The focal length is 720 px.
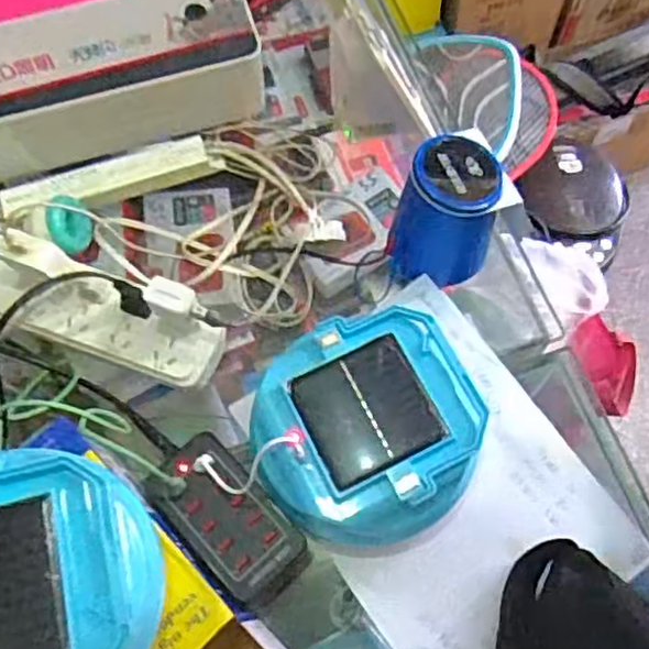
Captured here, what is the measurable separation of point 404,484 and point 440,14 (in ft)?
3.549

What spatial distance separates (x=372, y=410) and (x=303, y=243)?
0.183m

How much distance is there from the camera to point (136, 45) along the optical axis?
61.3cm

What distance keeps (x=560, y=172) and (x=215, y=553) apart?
3.221 feet

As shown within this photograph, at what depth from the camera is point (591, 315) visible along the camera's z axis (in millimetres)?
1152

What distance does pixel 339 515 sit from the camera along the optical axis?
1.682 ft

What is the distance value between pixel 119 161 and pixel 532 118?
0.812 m

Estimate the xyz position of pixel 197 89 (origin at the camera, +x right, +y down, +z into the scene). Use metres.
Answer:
(-0.112, -0.210, 0.655)

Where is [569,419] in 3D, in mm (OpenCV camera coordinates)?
(211, 82, 604)

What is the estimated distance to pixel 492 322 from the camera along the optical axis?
1005mm

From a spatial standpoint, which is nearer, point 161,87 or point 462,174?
point 462,174

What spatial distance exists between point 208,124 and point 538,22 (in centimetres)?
90.7

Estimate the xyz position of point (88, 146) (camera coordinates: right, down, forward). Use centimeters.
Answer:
(-21.4, -16.3, 67.9)

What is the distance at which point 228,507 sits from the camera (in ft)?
1.729

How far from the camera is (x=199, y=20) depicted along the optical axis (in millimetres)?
608

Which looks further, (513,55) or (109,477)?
(513,55)

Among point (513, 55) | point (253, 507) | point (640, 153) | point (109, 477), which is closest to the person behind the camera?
point (109, 477)

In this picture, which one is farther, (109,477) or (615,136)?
(615,136)

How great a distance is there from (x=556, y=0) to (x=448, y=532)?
1.097 m

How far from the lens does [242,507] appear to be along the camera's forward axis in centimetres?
52.6

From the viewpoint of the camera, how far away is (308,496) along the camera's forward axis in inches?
20.48

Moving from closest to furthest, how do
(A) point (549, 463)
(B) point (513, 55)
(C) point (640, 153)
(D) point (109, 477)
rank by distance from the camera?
(D) point (109, 477) < (A) point (549, 463) < (B) point (513, 55) < (C) point (640, 153)

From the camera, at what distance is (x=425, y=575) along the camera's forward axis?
55.8 cm
